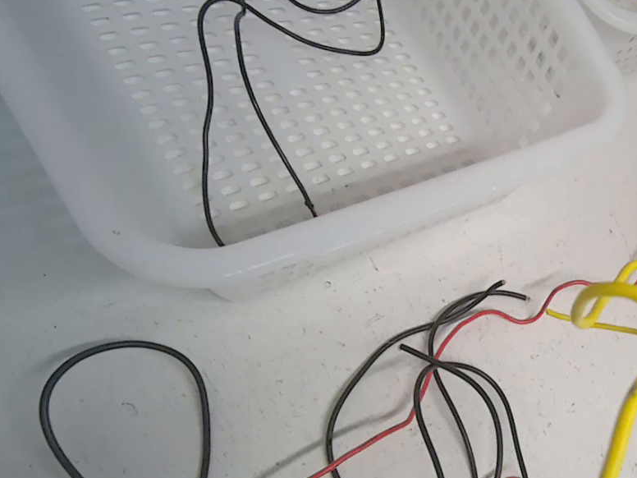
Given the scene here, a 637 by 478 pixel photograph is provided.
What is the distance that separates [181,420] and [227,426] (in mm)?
21

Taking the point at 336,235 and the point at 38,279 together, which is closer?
the point at 336,235

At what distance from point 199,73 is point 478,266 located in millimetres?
203

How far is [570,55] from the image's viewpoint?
0.322m

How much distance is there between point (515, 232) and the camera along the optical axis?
391 millimetres

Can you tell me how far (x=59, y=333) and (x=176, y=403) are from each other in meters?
0.063

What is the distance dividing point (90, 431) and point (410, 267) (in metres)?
0.187

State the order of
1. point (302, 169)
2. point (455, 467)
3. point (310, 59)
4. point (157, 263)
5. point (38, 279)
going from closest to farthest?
point (157, 263)
point (455, 467)
point (38, 279)
point (302, 169)
point (310, 59)

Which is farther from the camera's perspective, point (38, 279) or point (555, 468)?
point (38, 279)

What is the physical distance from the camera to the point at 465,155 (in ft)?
1.325

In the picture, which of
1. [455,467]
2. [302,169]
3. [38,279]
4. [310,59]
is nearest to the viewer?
[455,467]

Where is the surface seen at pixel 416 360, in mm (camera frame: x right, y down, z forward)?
(56, 68, 336)

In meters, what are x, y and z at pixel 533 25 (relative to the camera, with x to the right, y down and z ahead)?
(0.128, -0.122, 0.341)

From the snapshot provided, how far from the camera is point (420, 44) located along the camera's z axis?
0.432 metres

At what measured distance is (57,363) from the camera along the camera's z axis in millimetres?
328

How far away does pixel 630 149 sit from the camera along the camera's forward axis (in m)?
0.443

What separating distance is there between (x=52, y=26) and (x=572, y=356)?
34.8cm

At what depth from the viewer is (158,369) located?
0.327 meters

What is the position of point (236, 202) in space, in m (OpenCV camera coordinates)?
(-0.042, -0.016, 0.377)

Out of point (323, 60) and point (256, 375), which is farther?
point (323, 60)

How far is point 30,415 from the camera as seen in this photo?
1.035 feet

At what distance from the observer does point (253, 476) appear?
11.74 inches

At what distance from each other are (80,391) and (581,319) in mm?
287
